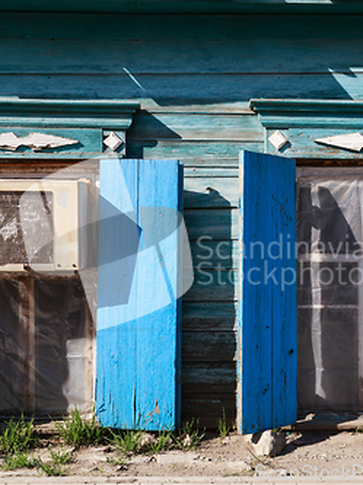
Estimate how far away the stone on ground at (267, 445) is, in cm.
278.9
